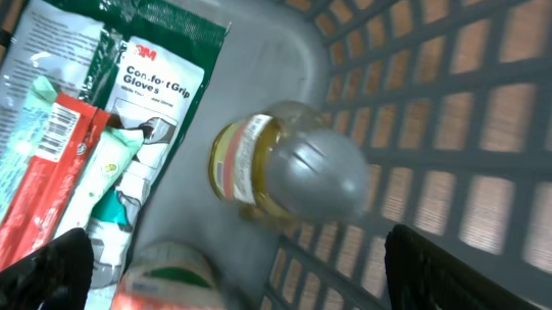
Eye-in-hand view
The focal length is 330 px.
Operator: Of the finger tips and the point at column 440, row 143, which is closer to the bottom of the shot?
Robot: the finger tips
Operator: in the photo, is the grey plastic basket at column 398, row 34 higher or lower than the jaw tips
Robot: higher
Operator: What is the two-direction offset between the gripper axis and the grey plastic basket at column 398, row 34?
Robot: right 94 mm / up 37 mm
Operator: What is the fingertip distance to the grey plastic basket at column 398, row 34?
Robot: about 163 mm
